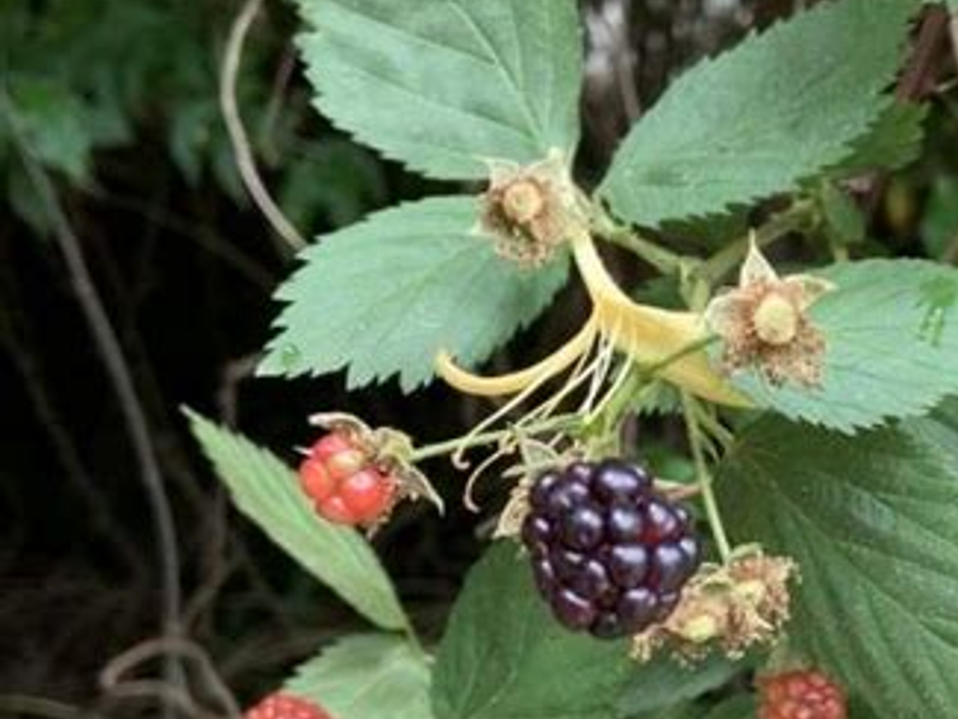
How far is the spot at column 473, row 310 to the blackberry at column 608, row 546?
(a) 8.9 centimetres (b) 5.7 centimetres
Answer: (b) 5.7 centimetres
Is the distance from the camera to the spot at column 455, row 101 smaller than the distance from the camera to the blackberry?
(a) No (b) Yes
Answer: (a) No
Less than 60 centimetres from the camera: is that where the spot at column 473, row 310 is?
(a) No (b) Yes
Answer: (b) Yes
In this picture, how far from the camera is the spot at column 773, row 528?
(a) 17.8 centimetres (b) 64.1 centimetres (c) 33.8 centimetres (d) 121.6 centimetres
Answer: (c) 33.8 centimetres
